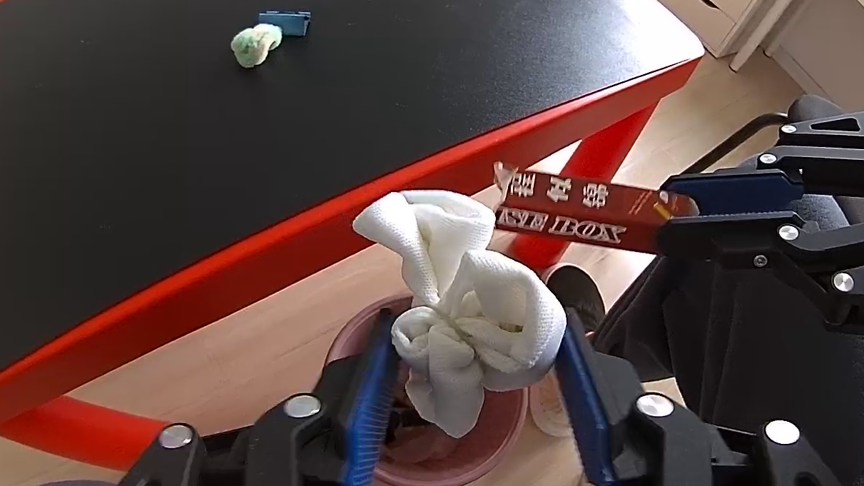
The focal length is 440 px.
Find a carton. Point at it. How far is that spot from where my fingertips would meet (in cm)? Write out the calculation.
Where the fingertips would meet: at (475, 330), depth ~ 13.1 cm
Carton: at (564, 211), depth ~ 15.7 cm
Ahead = object depth - fingertip depth = 15.7 - 13.1 = 2.6 cm
Right of the fingertips ~ 3.2 cm
Down from the fingertips ~ -3.7 cm
Distance = sqrt(ahead**2 + right**2 + down**2) = sqrt(2.6**2 + 3.2**2 + (-3.7)**2) = 5.5 cm
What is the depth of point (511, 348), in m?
0.094
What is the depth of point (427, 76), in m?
0.254
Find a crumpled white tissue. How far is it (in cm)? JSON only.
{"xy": [471, 304], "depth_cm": 10.3}
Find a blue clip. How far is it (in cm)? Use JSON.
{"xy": [286, 23], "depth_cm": 24.1}
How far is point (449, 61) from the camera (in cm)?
26.6
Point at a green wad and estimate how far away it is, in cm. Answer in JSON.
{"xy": [255, 43], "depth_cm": 21.7}
